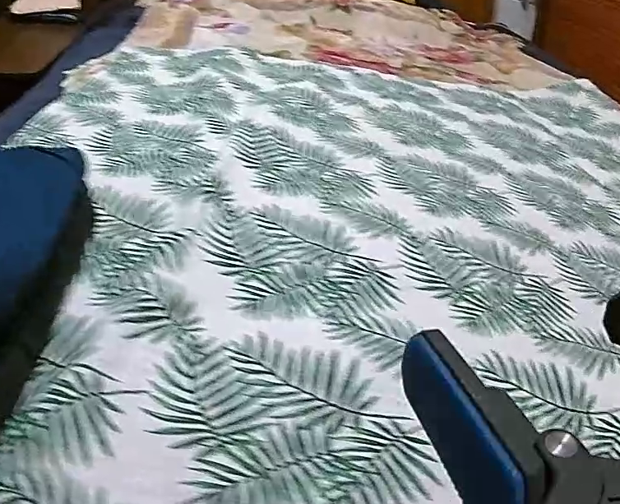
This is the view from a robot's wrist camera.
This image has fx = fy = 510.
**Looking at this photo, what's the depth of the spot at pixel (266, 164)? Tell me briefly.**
About 60.1 cm.

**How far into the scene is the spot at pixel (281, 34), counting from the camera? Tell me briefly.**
120.5 cm from the camera.

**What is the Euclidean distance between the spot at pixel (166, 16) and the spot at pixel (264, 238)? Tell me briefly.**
I get 99.6 cm.

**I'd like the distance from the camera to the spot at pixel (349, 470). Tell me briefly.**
The camera is 28.6 cm from the spot at pixel (349, 470).

